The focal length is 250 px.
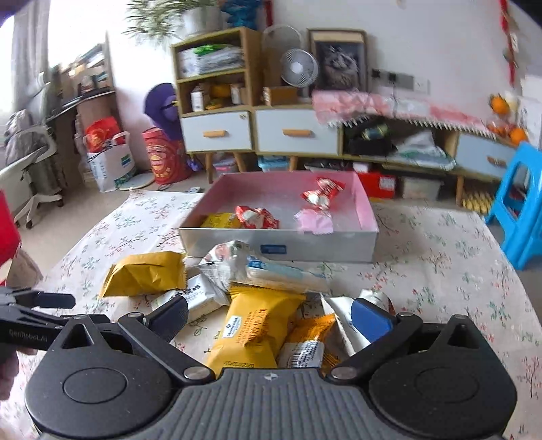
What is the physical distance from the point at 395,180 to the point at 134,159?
1.69m

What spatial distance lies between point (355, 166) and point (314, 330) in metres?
1.00

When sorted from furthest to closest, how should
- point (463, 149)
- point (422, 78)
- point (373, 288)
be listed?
1. point (422, 78)
2. point (463, 149)
3. point (373, 288)

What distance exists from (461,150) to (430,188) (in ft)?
0.82

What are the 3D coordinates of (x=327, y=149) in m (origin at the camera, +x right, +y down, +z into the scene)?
(0.238, -0.391, 1.025)

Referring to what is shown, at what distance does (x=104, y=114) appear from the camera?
1.40 meters

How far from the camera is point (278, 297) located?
0.22 metres

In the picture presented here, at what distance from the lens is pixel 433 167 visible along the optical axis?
2.903 feet

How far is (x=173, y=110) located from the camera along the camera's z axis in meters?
1.12

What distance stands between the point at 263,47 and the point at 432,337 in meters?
1.31

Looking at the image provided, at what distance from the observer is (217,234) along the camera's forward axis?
11.91 inches

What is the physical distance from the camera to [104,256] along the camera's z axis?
1.162 ft

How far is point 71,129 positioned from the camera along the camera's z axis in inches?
51.49

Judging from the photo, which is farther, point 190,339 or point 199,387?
point 190,339

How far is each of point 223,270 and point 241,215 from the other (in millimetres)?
102

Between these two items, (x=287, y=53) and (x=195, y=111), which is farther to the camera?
(x=195, y=111)

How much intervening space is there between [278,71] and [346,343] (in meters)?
1.18

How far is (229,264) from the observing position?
24.2 centimetres

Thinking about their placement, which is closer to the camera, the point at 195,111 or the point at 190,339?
the point at 190,339

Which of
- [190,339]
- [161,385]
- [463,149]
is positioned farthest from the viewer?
[463,149]

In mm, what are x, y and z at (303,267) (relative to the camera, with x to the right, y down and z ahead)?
(38, 33, 298)

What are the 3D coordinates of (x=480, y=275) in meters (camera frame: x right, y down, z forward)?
(0.286, 0.050, 0.255)

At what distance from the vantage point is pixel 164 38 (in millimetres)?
960
